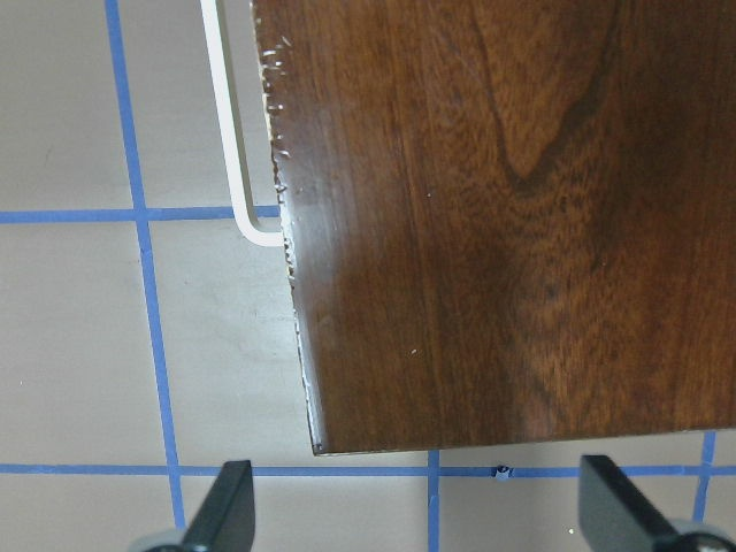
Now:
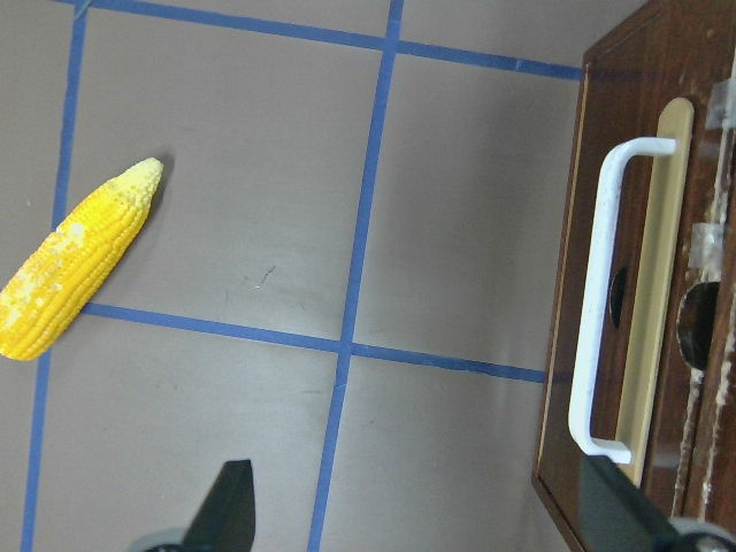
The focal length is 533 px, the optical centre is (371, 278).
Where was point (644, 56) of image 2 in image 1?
out of view
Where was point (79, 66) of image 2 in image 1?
out of view
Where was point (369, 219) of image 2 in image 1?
[127, 77]
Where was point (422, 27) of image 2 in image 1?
out of view
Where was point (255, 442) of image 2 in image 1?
[85, 319]
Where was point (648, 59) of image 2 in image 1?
out of view
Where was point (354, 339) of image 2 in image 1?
[147, 205]
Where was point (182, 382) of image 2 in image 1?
[3, 274]
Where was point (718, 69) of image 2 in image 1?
out of view
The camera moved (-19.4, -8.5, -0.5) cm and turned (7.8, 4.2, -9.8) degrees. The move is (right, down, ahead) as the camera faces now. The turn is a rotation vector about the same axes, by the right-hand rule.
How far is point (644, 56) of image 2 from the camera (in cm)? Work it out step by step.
In image 1: out of view, so can't triangulate
Depth by eye ≈ 31.3 cm
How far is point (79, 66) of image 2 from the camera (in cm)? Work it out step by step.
In image 1: out of view, so can't triangulate
Depth by eye ≈ 41.5 cm
